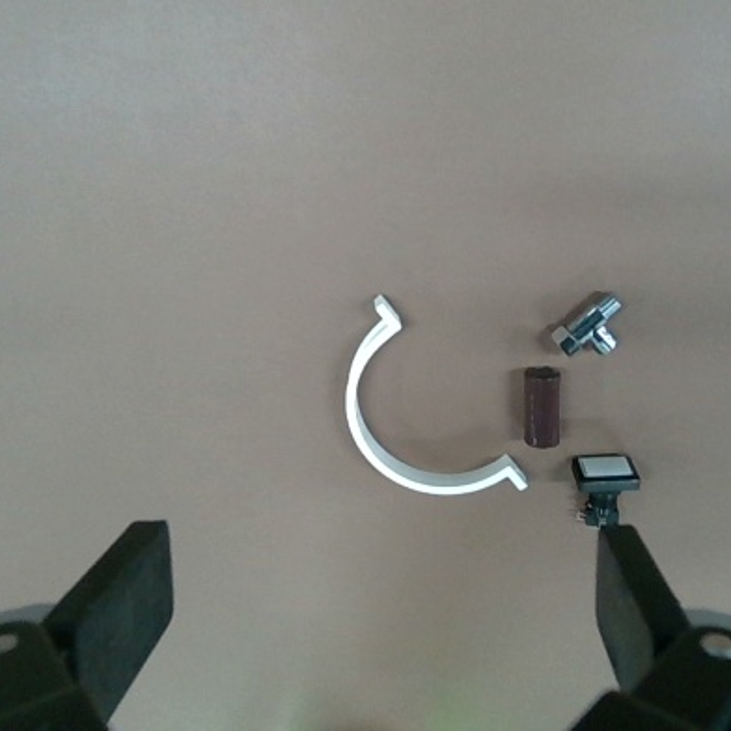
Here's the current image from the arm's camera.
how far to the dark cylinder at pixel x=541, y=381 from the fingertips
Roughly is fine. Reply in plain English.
The dark cylinder at pixel x=541, y=381 lies roughly 43 cm from the fingertips.
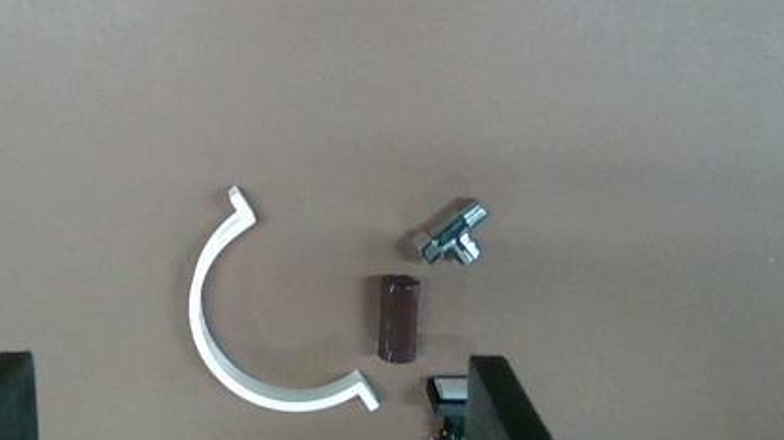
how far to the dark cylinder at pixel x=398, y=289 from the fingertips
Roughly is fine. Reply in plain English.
The dark cylinder at pixel x=398, y=289 lies roughly 40 cm from the fingertips.
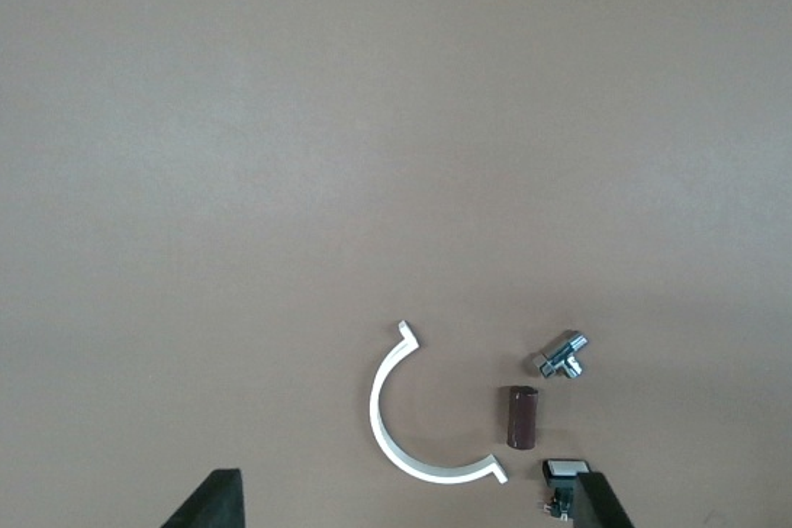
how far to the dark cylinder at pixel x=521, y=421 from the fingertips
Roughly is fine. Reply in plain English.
The dark cylinder at pixel x=521, y=421 lies roughly 43 cm from the fingertips.
